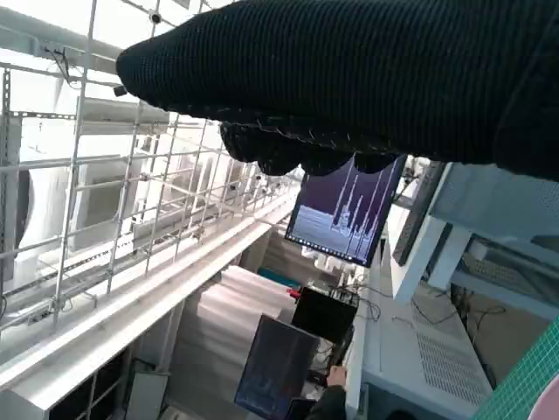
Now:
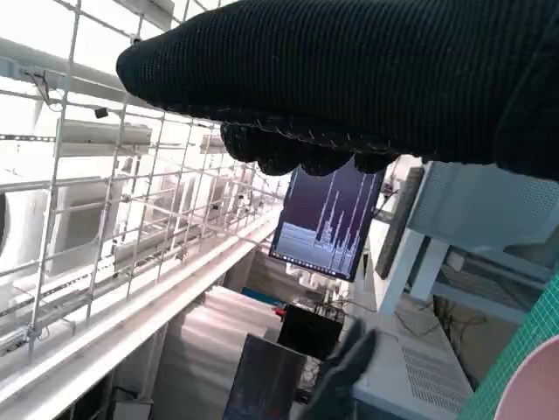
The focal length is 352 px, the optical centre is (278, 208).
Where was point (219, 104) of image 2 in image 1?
on the gripper
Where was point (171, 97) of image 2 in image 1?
on the gripper
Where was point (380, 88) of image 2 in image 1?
on the gripper
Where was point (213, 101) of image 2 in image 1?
on the gripper
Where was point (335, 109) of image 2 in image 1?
on the gripper
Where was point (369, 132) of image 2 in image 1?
on the gripper
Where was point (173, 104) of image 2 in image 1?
on the gripper
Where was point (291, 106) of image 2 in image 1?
on the gripper
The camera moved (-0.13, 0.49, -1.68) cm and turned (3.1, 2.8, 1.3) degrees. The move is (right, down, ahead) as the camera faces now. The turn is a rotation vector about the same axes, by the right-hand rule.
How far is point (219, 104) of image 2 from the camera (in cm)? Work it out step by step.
In image 1: it moves with the camera, so can't triangulate
Depth ≈ 7.4 cm
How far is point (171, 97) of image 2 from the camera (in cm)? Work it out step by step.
In image 1: it moves with the camera, so can't triangulate
Depth ≈ 7.8 cm
